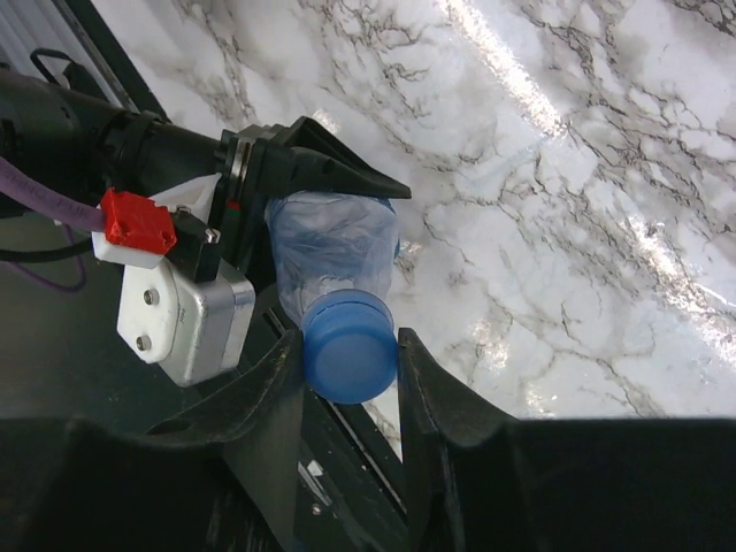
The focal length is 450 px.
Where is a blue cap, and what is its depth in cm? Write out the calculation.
Position in the image: (351, 347)
Edge pixels: (346, 289), (354, 403)
Span in the image = √((354 - 346)² + (403 - 289)²) = 114 px
Actual span ≈ 3.7 cm
Depth = focal length · actual span / span in the image = 450 · 3.7 / 114 = 14.6 cm
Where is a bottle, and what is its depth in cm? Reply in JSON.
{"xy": [334, 240], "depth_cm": 20.7}
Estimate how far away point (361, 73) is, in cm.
36.4
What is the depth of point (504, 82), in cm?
32.7
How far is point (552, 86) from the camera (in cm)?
31.6
